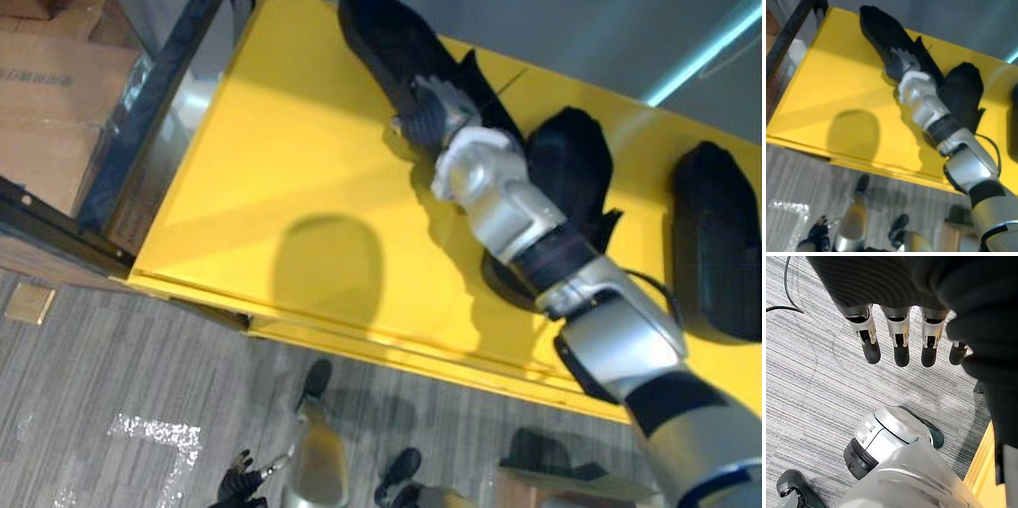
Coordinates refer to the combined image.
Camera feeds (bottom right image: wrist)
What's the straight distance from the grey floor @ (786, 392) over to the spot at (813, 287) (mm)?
313 mm

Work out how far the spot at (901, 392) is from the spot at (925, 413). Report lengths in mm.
98 mm

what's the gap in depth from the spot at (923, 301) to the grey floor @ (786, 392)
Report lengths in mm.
487 mm

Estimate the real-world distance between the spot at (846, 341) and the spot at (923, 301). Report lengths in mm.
517 mm

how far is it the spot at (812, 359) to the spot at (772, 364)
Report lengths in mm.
109 mm

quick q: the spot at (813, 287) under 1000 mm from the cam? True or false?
true

